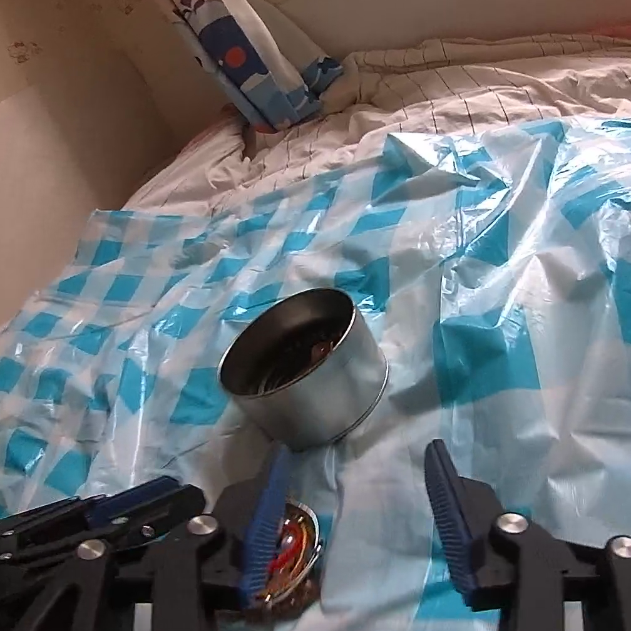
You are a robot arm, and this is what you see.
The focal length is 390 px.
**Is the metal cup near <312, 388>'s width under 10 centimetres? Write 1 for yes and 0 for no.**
1

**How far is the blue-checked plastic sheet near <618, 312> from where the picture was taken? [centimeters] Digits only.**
15.3

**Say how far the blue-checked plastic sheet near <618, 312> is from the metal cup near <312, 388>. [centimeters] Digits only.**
16.0

